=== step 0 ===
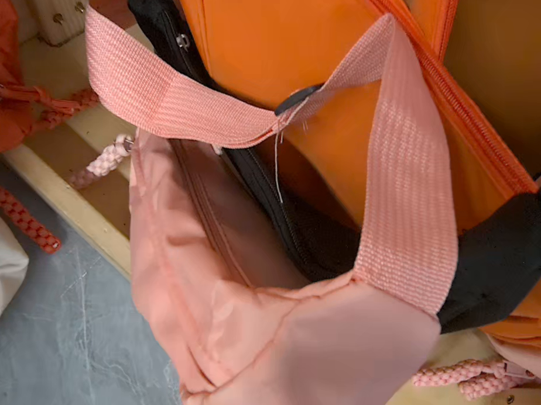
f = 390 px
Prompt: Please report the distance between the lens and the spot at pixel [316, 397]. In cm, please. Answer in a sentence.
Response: It's 13.2 centimeters away.

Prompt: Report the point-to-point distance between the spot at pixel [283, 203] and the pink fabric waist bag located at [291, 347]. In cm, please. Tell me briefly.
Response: Approximately 9.8 centimeters.

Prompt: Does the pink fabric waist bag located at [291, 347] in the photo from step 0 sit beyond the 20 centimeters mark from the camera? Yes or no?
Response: No.

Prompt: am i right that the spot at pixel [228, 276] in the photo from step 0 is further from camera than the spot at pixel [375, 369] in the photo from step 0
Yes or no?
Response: Yes.

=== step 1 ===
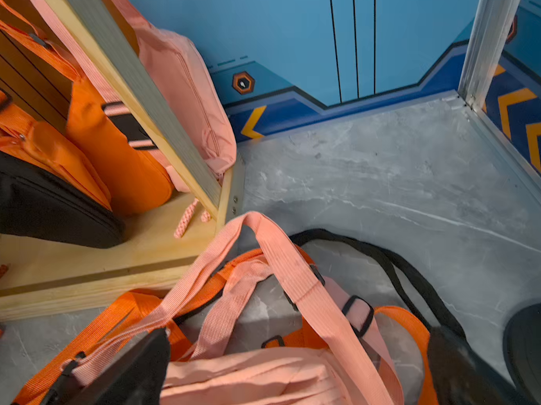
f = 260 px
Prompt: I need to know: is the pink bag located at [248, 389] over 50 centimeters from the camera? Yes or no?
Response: No.

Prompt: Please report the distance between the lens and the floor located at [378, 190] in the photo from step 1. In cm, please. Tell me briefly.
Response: 41.6 centimeters or so.

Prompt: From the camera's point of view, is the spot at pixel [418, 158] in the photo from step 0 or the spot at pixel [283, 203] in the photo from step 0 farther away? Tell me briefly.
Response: the spot at pixel [283, 203] in the photo from step 0

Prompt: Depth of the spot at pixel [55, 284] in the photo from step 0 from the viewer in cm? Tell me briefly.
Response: About 32.3 centimeters from the camera.

